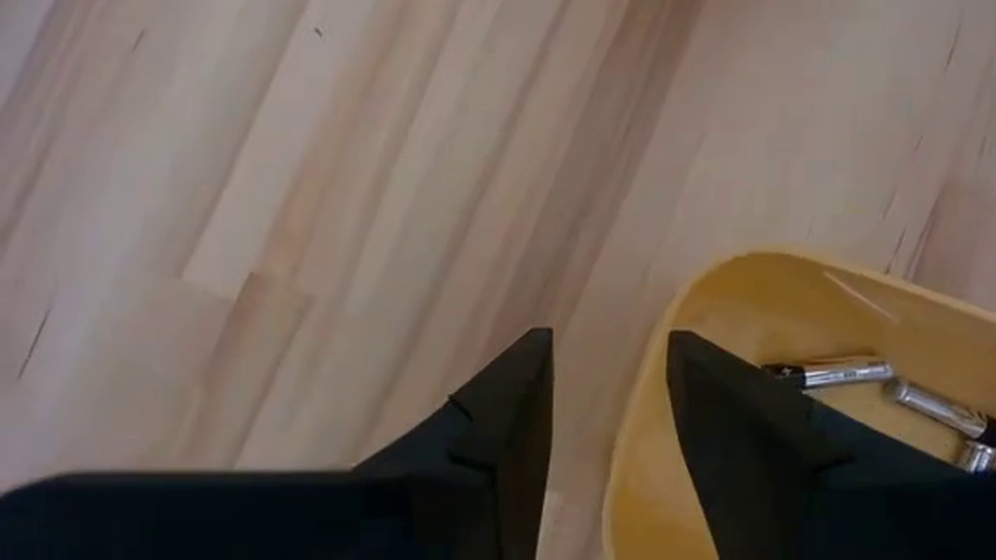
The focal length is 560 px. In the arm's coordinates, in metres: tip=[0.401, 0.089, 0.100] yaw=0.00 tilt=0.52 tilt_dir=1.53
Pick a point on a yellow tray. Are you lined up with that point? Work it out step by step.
Yellow tray: at (785, 308)
Spot straight below the gripper: (581, 351)
Offset right in the picture ≈ 0.074 m
Offset up in the picture ≈ 0.015 m
Picture right, in the arm's axes = (cos(yaw), sin(yaw)) = (cos(0.00), sin(0.00)) = (1.000, 0.000)
Picture up, in the arm's axes = (-sin(yaw), cos(yaw)) = (0.000, 1.000)
Move = offset right × picture right + offset up × picture up = 0.074 × (1.000, 0.000) + 0.015 × (0.000, 1.000) = (0.074, 0.015) m
Target = tip + move = (0.401, 0.089) + (0.074, 0.015) = (0.475, 0.104) m
Distance to move = √(0.074² + 0.015²) = 0.076 m
Lined up (within 0.02 m)? 0.076 ≥ 0.02, so no
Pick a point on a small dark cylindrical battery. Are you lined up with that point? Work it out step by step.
Small dark cylindrical battery: at (989, 431)
Spot straight below the gripper: (581, 351)
Offset right in the picture ≈ 0.143 m
Offset up in the picture ≈ -0.029 m
Picture right, in the arm's axes = (cos(yaw), sin(yaw)) = (cos(0.00), sin(0.00)) = (1.000, 0.000)
Picture up, in the arm's axes = (-sin(yaw), cos(yaw)) = (0.000, 1.000)
Move = offset right × picture right + offset up × picture up = 0.143 × (1.000, 0.000) + (-0.029) × (0.000, 1.000) = (0.143, -0.029) m
Target = tip + move = (0.401, 0.089) + (0.143, -0.029) = (0.544, 0.060) m
Distance to move = √(0.143² + (-0.029)²) = 0.146 m
Lined up (within 0.02 m)? 0.146 ≥ 0.02, so no
